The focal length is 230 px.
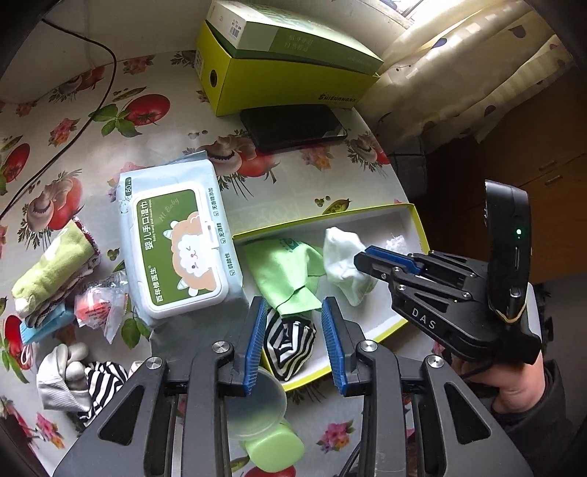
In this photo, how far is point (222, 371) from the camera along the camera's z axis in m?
0.070

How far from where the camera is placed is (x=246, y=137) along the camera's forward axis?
0.883 feet

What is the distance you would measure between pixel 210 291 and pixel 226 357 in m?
0.079

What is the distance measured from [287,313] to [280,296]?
19mm

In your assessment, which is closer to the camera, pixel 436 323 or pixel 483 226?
pixel 436 323

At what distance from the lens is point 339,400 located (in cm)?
23.1

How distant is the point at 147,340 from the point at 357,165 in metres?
0.370

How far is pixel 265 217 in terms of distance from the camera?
25.2 cm

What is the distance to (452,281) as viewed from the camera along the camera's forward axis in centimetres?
16.1

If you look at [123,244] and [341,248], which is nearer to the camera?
[123,244]

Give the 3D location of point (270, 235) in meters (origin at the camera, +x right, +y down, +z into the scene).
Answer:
(-0.022, -0.011, 0.228)

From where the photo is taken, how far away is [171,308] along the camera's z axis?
133 mm

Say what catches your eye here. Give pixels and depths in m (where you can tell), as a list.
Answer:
- green rolled cloth (54, 264)
- phone (294, 127): 0.293 m
- plastic wrapper (99, 304)
- white sock (345, 264): 0.225 m
- shallow yellow-rimmed box lid (415, 222): 0.321 m
- black-and-white striped sock (290, 344): 0.195 m

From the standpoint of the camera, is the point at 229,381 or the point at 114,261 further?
the point at 114,261

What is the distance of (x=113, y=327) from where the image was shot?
0.438 feet

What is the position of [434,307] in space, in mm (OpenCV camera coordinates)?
(97, 42, 128)

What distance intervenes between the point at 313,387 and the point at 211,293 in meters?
0.172

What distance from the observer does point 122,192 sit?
0.465 feet
